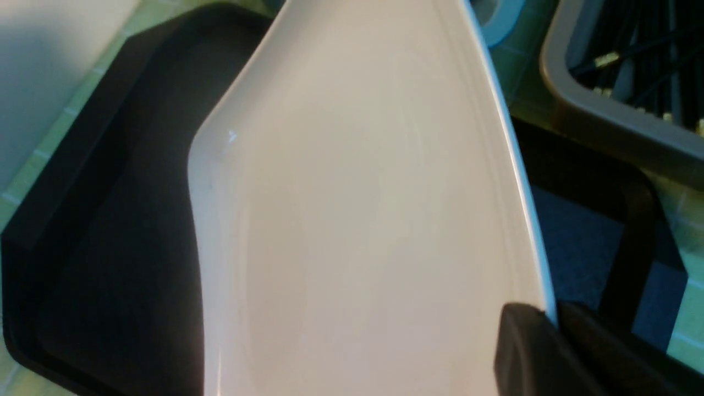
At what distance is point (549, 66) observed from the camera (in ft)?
0.999

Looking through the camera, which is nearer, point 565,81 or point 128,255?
point 565,81

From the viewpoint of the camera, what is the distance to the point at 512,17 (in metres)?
0.317

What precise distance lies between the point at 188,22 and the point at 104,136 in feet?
0.377

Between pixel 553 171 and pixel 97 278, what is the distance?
0.348 meters

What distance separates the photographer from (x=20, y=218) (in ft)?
1.181

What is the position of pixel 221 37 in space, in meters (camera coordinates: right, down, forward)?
(-0.116, -0.141, 0.416)

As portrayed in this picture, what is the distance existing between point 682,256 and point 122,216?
41.3 cm

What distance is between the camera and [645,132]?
0.292 m

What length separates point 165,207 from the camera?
38.0 centimetres

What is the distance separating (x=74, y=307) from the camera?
36.2 cm

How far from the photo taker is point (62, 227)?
1.198 feet

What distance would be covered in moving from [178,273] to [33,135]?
0.525 feet

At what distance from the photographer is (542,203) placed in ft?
1.222

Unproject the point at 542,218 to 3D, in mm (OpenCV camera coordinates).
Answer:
(133, 8, 370)

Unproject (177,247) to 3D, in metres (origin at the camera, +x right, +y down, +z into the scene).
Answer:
(-0.136, 0.030, 0.371)

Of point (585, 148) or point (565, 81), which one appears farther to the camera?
point (585, 148)

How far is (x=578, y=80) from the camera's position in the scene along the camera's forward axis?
38.1cm

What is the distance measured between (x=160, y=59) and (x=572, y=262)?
0.351m

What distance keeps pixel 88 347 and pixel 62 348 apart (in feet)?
0.061
